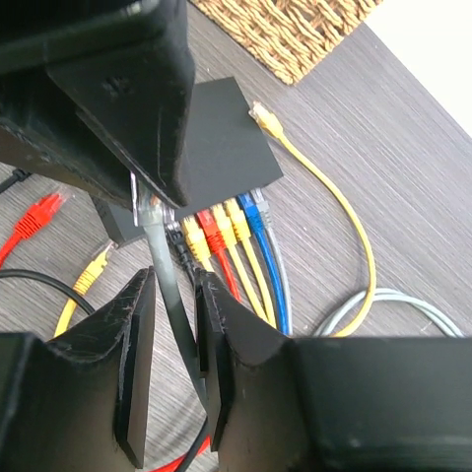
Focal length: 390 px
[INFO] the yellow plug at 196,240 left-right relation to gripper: right
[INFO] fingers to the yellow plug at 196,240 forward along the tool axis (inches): 3.9
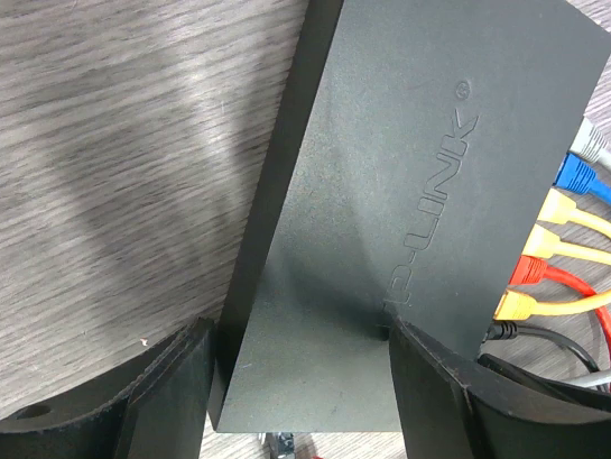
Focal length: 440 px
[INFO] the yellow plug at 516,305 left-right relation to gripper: right
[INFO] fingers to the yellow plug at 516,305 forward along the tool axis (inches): 1.0
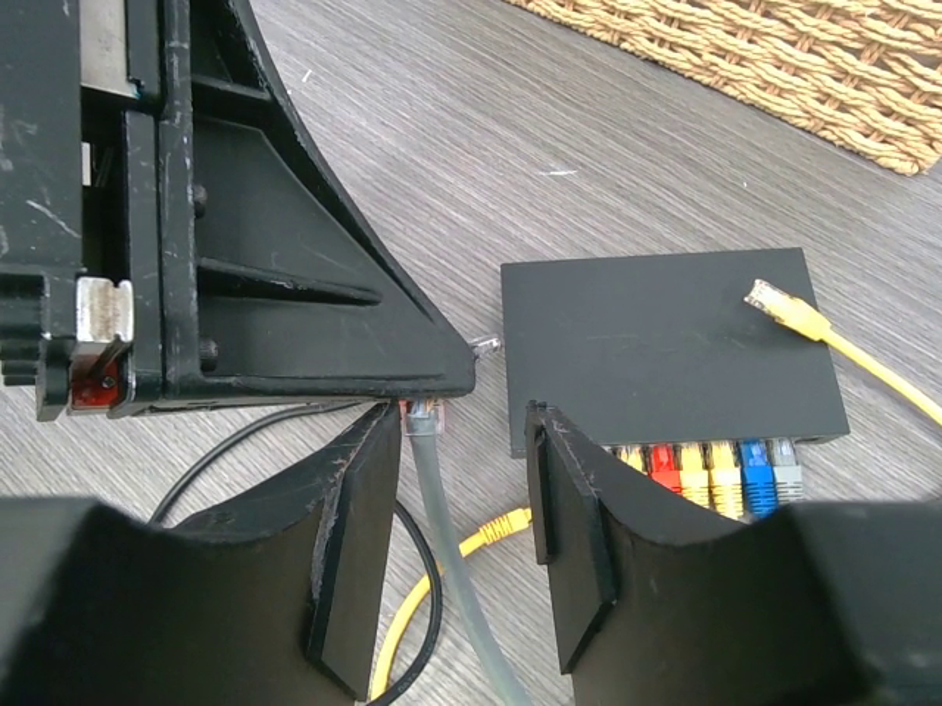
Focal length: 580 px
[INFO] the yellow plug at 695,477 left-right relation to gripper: right
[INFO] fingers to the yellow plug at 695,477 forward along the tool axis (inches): 1.8
